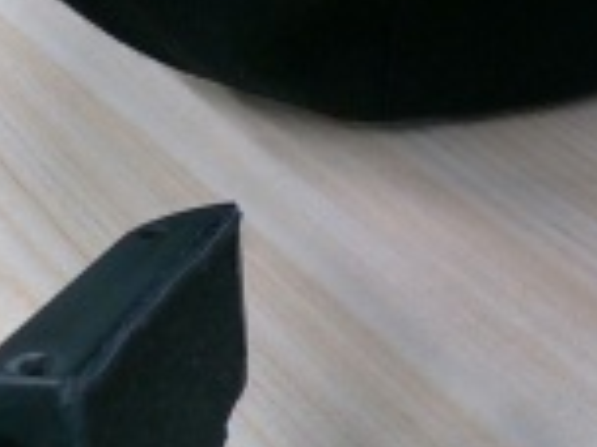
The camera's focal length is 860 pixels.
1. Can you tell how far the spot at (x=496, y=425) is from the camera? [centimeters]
12.1 cm
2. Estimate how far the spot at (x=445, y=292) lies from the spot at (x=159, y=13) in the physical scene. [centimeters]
6.1 cm
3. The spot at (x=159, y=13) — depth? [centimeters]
12.9 cm
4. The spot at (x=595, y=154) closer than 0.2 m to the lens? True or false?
True
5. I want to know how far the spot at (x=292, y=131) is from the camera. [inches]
6.5 in
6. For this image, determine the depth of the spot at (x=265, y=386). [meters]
0.136 m
